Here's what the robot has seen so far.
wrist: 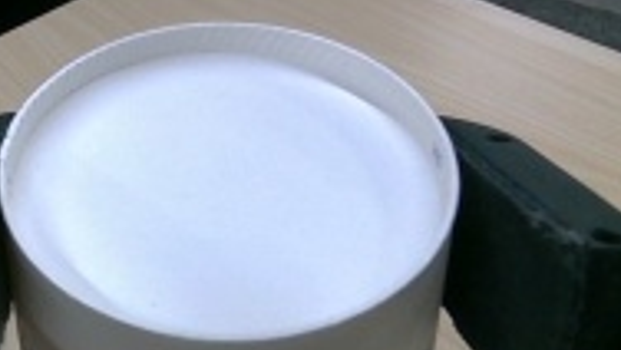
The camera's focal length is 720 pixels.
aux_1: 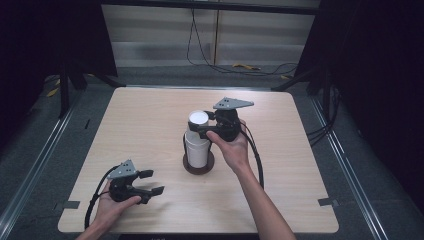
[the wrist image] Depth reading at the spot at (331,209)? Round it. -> As far as I can tell, the spot at (331,209) is 9 centimetres from the camera.
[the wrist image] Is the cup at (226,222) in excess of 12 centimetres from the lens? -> No
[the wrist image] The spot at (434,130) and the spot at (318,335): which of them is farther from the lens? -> Of the spot at (434,130) and the spot at (318,335), the more distant from the viewpoint is the spot at (434,130).
